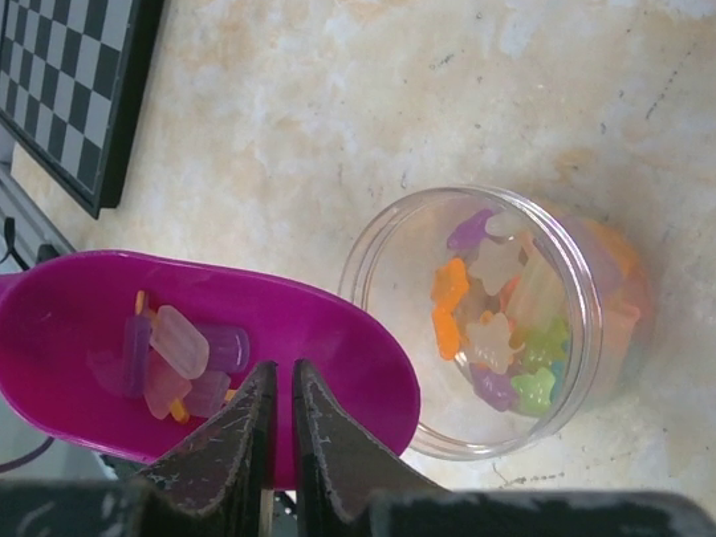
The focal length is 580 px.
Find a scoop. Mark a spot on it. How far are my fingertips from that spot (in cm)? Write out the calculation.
Where the fingertips would meet: at (284, 371), depth ≈ 14.9 cm
Scoop: at (40, 317), depth ≈ 16.8 cm
Forward = object depth - fingertip depth = 16.8 - 14.9 = 1.9 cm
Right of the fingertips ≈ -7.2 cm
Down from the fingertips ≈ -1.3 cm
Total distance = √(forward² + right² + down²) = √(1.9² + (-7.2)² + (-1.3)²) = 7.6 cm
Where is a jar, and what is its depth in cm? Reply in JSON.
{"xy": [574, 308], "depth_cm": 15.5}
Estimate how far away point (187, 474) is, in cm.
7.8
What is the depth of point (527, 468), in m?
0.215
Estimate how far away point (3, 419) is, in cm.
66.2
